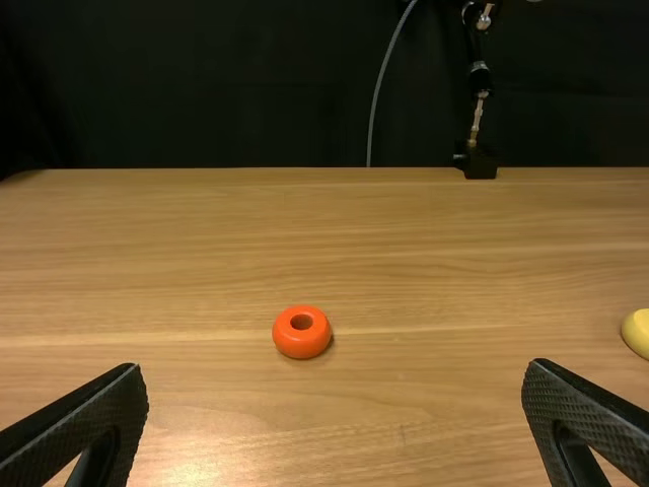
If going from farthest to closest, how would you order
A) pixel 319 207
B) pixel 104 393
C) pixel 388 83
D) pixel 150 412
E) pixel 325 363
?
1. pixel 388 83
2. pixel 319 207
3. pixel 325 363
4. pixel 150 412
5. pixel 104 393

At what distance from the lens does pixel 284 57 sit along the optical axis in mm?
615

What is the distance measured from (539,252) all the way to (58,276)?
18.90 inches

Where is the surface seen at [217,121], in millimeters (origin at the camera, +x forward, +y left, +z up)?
(659, 184, 200)

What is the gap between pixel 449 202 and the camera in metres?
0.520

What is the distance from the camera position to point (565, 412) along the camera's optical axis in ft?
0.221

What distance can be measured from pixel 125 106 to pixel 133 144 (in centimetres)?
6.4

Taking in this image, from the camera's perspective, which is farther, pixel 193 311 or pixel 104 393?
pixel 193 311

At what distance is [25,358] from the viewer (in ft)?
0.926

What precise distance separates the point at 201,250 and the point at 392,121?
0.418 meters

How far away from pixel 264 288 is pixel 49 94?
546 millimetres

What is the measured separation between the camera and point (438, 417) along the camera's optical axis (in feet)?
0.820

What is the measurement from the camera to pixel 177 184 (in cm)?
55.0

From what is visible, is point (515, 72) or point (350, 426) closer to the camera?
point (350, 426)

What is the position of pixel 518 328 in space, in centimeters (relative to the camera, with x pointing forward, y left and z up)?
(32.1, -15.5, -7.1)

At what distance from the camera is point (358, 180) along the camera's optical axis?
57.5 centimetres

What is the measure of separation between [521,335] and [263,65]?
0.531 metres

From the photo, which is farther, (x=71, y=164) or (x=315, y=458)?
(x=71, y=164)

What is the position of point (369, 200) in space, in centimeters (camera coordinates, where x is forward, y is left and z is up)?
(51.9, -5.4, 5.4)

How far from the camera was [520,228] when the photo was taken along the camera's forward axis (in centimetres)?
46.2

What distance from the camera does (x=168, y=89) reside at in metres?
0.629

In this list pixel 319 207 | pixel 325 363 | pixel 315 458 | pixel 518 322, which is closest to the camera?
pixel 315 458

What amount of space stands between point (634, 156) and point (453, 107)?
0.382 meters
